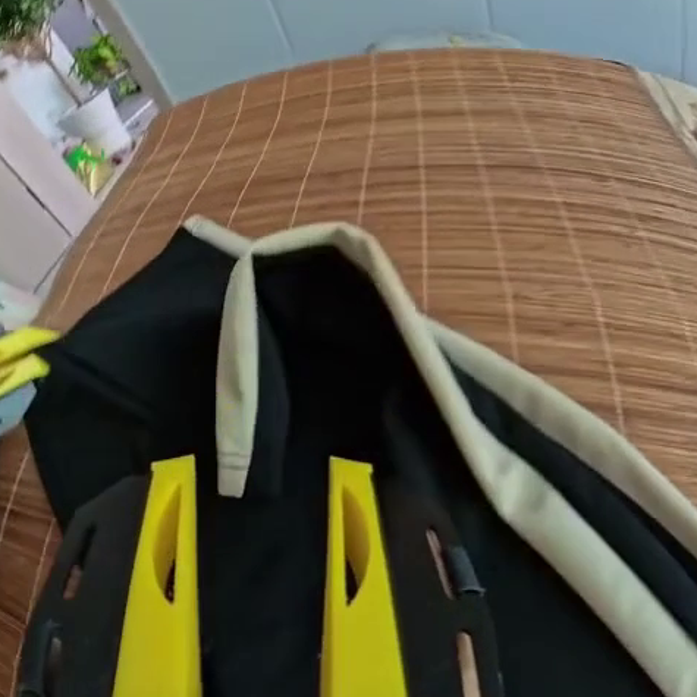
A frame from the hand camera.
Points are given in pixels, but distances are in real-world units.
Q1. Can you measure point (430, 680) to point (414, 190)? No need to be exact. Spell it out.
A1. Thirty-seven centimetres

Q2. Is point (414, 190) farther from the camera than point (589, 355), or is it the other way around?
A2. Point (414, 190)

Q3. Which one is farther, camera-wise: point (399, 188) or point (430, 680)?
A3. Point (399, 188)

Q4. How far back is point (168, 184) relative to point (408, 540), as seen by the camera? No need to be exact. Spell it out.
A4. Thirty-nine centimetres

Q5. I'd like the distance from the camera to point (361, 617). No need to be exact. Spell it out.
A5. Six centimetres

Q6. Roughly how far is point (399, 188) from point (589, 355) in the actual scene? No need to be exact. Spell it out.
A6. Twenty-one centimetres

